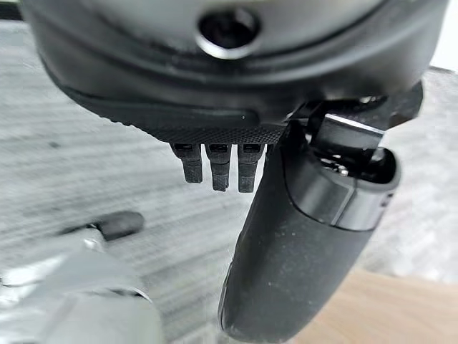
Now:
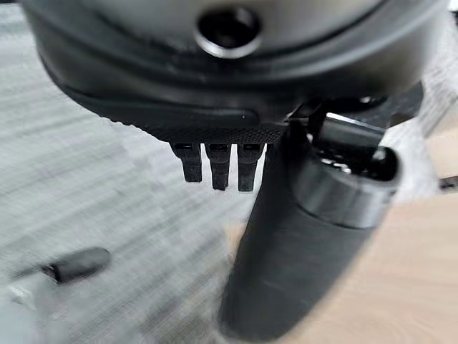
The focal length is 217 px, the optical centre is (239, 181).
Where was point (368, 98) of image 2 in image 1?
on the gripper
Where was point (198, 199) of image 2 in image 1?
hidden
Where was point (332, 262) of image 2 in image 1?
on the gripper
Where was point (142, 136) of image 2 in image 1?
hidden
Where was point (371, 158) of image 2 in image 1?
on the gripper
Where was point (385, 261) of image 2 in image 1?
[444, 328]
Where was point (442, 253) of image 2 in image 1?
out of view
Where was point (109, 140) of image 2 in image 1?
hidden
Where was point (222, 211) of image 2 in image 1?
hidden
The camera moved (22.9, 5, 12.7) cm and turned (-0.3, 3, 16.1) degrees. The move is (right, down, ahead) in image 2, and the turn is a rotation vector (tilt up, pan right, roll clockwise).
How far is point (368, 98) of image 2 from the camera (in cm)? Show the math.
In image 1: it moves with the camera, so can't triangulate
Depth: about 5.1 cm
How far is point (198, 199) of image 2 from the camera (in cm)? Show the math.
In image 1: hidden, so can't triangulate
Depth: about 71.4 cm
